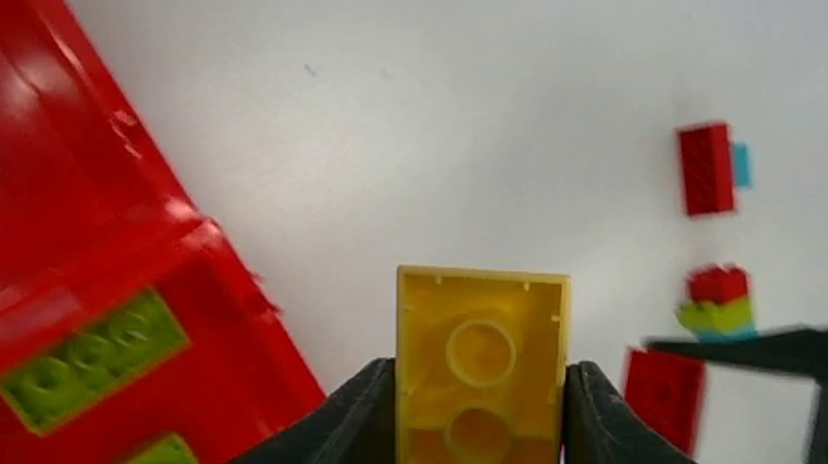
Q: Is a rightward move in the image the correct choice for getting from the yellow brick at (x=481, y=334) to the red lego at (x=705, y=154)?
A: yes
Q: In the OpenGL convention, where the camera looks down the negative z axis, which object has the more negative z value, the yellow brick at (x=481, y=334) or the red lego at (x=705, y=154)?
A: the red lego
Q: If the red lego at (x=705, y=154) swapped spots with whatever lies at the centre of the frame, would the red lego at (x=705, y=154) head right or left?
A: left
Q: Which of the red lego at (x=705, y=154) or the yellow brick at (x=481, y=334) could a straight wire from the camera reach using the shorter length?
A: the yellow brick
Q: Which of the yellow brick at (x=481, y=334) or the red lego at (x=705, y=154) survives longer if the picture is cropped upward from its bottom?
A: the red lego
